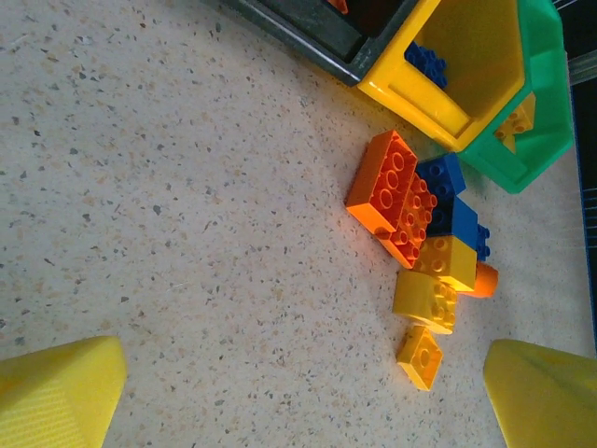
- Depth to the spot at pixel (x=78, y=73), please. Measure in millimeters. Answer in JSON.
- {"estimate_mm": 146}
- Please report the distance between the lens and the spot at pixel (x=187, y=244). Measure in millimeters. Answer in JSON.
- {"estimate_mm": 167}
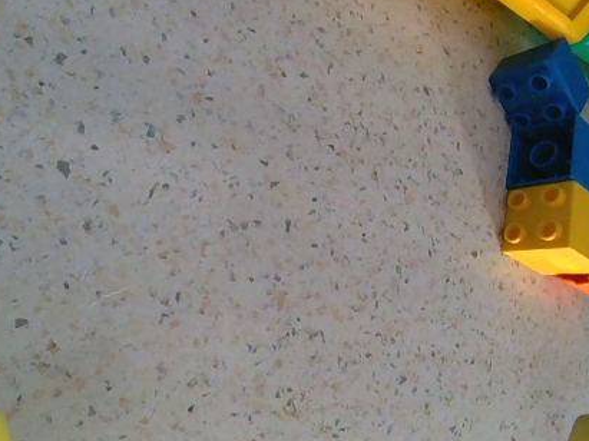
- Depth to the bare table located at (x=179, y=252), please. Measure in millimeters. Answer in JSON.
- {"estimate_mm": 159}
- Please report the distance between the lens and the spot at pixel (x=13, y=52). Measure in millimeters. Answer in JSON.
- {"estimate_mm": 137}
